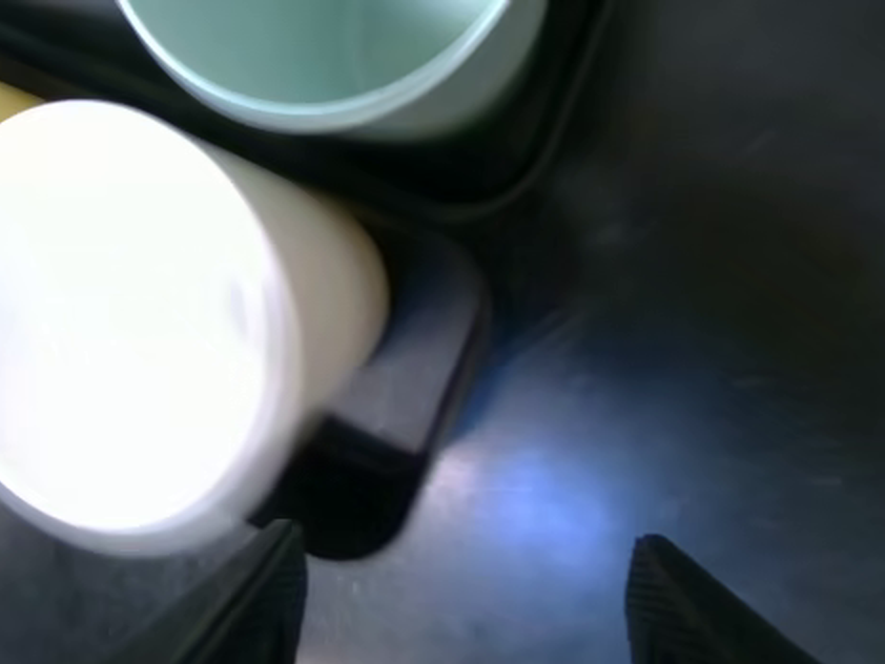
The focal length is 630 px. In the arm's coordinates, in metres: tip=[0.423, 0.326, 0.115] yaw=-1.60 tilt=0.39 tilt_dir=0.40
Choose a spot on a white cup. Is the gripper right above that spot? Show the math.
White cup: at (134, 384)
Spot straight below the gripper: (530, 406)
Offset right in the image ≈ -0.069 m
Offset up in the image ≈ 0.020 m
Image right, in the arm's axes = (cos(yaw), sin(yaw)) = (cos(-1.60), sin(-1.60)) = (-0.029, -1.000)
Image up, in the arm's axes = (-sin(yaw), cos(yaw)) = (1.000, -0.029)
Move = offset right × image right + offset up × image up = -0.069 × (-0.029, -1.000) + 0.020 × (1.000, -0.029) = (0.022, 0.068) m
Goal = tip + move = (0.423, 0.326) + (0.022, 0.068) = (0.445, 0.394) m
Distance to move = √(0.022² + 0.068²) = 0.071 m
Lined up (within 0.02 m)? 0.071 ≥ 0.02, so no
